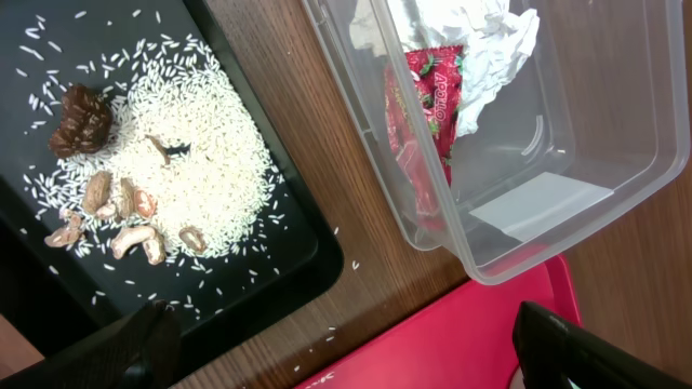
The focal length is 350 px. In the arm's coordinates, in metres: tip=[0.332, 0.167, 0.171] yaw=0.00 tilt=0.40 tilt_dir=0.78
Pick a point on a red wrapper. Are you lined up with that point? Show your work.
Red wrapper: at (434, 63)
Where the gripper would land: (277, 198)
Gap right in the image ~ 0.111 m
Gap up in the image ~ 0.100 m
Image right, in the arm's axes = (cos(yaw), sin(yaw)) = (cos(0.00), sin(0.00)) = (1.000, 0.000)
Image up, in the arm's axes = (-sin(yaw), cos(yaw)) = (0.000, 1.000)
Move = gap right * image right + gap up * image up = 0.111 * (1.000, 0.000) + 0.100 * (0.000, 1.000) = (0.111, 0.100) m
Goal = tip + move = (0.332, 0.167) + (0.111, 0.100) = (0.443, 0.267) m
Distance to move = sqrt(0.111**2 + 0.100**2) = 0.149 m
Lined up (within 0.02 m)? 0.149 >= 0.02, so no
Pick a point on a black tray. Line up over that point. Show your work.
Black tray: at (257, 302)
Where the gripper would land: (277, 198)
Gap right in the image ~ -0.017 m
Gap up in the image ~ -0.081 m
Image right, in the arm's axes = (cos(yaw), sin(yaw)) = (cos(0.00), sin(0.00)) = (1.000, 0.000)
Image up, in the arm's axes = (-sin(yaw), cos(yaw)) = (0.000, 1.000)
Move = gap right * image right + gap up * image up = -0.017 * (1.000, 0.000) + (-0.081) * (0.000, 1.000) = (-0.017, -0.081) m
Goal = tip + move = (0.332, 0.167) + (-0.017, -0.081) = (0.315, 0.086) m
Distance to move = sqrt((-0.017)**2 + (-0.081)**2) = 0.083 m
Lined up before the move (within 0.02 m)? 0.083 >= 0.02, so no
